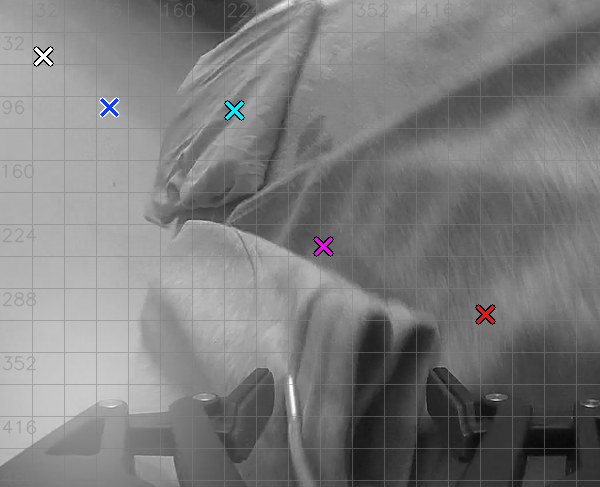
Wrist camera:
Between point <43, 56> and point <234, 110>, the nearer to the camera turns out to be point <234, 110>.
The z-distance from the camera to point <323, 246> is 27.7 centimetres.
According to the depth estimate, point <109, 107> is 126.6 centimetres from the camera.
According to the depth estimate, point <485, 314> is 15.9 centimetres from the camera.
